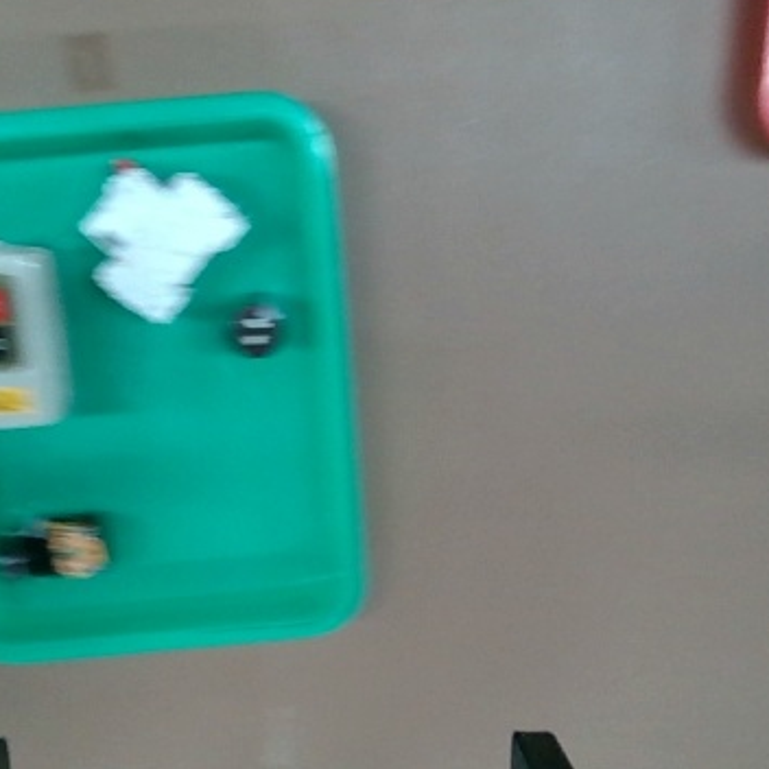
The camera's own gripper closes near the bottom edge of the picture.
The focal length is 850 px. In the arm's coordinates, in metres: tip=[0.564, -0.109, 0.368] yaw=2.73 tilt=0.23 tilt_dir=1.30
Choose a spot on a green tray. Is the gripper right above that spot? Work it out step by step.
Green tray: pixel (213, 455)
Spot straight below the gripper: (280, 343)
Error right in the picture ≈ -0.044 m
Error up in the picture ≈ -0.071 m
Picture right, in the arm's axes = (cos(yaw), sin(yaw)) = (cos(2.73), sin(2.73)) = (-0.916, 0.400)
Picture up, in the arm's axes = (-sin(yaw), cos(yaw)) = (-0.400, -0.916)
Move = error right · picture right + error up · picture up = -0.044 · (-0.916, 0.400) + (-0.071) · (-0.400, -0.916) = (0.069, 0.047) m
New position = tip + move = (0.564, -0.109) + (0.069, 0.047) = (0.633, -0.062) m
Length of the move = √(0.069² + 0.047²) = 0.083 m
Lined up (within 0.02 m)? 0.083 ≥ 0.02, so no
